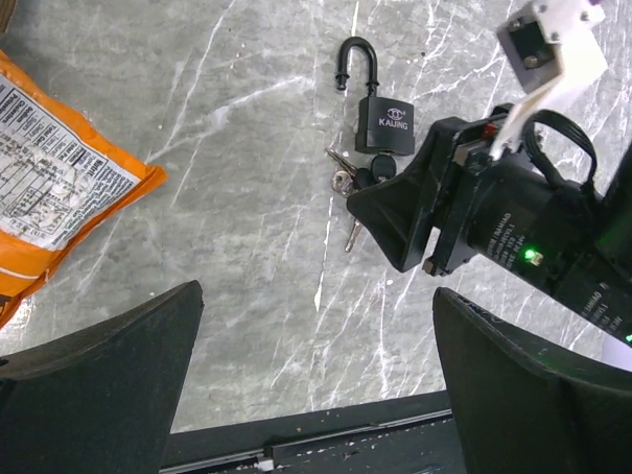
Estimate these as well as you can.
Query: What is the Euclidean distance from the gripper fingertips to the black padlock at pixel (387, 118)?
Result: Around 27.1 cm, I'd say.
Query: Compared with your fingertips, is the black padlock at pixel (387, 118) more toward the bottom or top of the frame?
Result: The black padlock at pixel (387, 118) is closer to the top edge than the fingertips.
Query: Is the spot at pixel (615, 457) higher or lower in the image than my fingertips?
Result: The spot at pixel (615, 457) is lower in the image.
